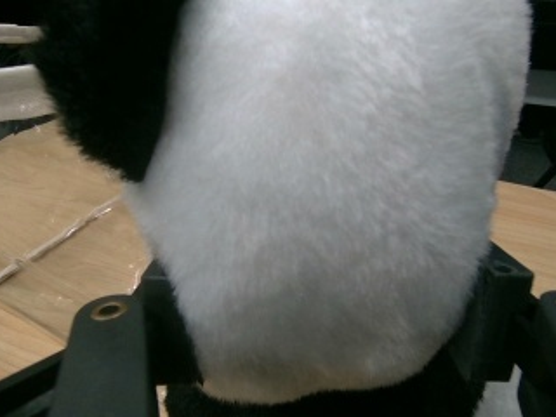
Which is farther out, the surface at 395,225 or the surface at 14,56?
The surface at 14,56 is deeper.
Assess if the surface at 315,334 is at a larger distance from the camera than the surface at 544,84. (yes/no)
no
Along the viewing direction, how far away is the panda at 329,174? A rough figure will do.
Approximately 2 inches.
